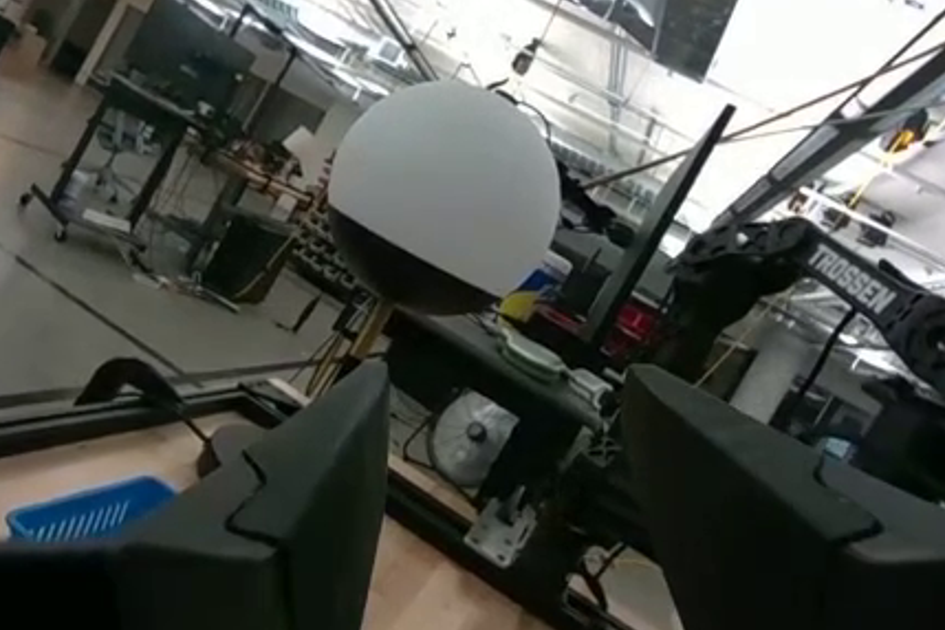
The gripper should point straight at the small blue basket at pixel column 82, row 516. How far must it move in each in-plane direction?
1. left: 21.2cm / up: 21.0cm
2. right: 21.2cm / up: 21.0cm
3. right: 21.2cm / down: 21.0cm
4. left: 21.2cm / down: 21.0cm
4

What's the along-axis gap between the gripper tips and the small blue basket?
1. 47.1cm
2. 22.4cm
2

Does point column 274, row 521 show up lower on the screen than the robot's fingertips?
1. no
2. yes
2

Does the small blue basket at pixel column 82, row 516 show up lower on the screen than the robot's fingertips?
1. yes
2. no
1

